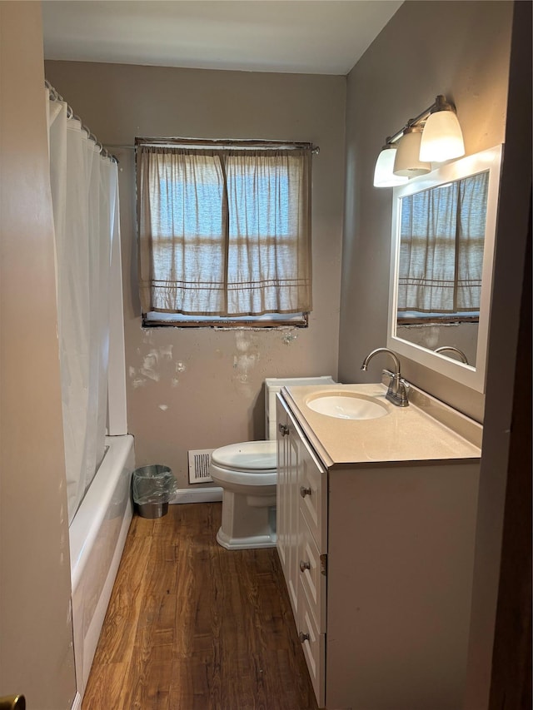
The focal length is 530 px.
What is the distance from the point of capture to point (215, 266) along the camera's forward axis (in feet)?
9.82

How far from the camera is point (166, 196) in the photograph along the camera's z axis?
289 cm

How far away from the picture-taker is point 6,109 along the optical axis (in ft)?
3.40

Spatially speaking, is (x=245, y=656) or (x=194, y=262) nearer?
(x=245, y=656)

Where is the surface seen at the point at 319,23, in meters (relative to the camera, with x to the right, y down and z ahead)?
(0.23, -1.46, 2.34)

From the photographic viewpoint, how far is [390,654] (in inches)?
64.3

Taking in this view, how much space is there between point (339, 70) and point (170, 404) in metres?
2.08

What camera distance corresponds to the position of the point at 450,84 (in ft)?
5.80

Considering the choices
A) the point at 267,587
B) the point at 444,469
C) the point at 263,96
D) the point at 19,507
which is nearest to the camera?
the point at 19,507

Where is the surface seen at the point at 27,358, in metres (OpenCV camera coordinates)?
(-0.51, 0.01, 1.15)

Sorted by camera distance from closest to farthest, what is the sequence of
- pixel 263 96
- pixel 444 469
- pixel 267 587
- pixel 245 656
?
pixel 444 469 < pixel 245 656 < pixel 267 587 < pixel 263 96

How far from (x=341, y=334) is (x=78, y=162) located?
1720mm

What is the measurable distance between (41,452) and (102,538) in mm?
1105

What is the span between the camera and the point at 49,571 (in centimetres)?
128

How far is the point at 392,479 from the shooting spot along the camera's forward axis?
1.54 meters

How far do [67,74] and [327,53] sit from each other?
1.35 m

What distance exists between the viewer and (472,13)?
1626 mm

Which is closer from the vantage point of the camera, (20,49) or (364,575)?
(20,49)

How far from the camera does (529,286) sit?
1.63ft

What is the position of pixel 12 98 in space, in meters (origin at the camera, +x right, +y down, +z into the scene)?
(-0.51, -0.52, 1.08)

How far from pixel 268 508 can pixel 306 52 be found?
230 centimetres

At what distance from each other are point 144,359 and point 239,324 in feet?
1.92

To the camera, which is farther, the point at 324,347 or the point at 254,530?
the point at 324,347
